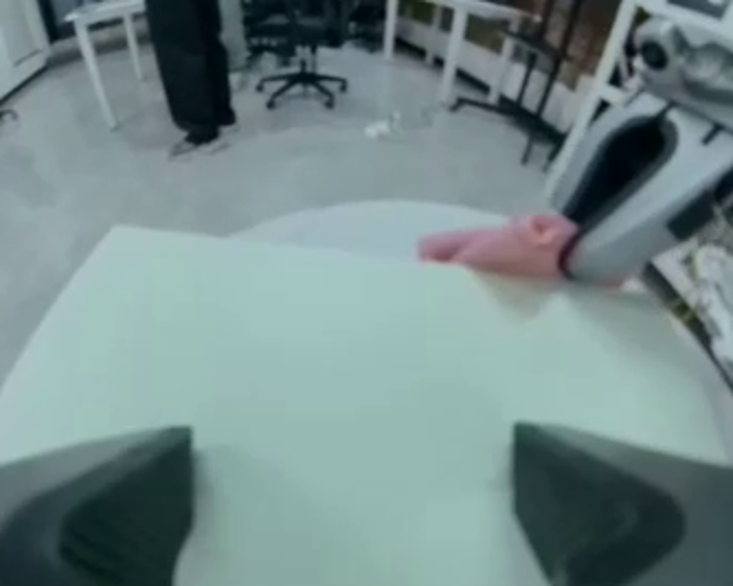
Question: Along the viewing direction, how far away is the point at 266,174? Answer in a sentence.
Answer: Looking through the camera, the point at 266,174 is about 1.40 metres away.

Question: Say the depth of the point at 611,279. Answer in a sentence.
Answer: In this image, the depth of the point at 611,279 is roughly 0.15 metres.

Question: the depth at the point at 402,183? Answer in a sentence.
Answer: By my estimate, the point at 402,183 is 1.45 metres from the camera.

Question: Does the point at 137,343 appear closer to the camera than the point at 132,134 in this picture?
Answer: Yes

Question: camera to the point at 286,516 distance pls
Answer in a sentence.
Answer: By my estimate, the point at 286,516 is 0.08 metres from the camera.

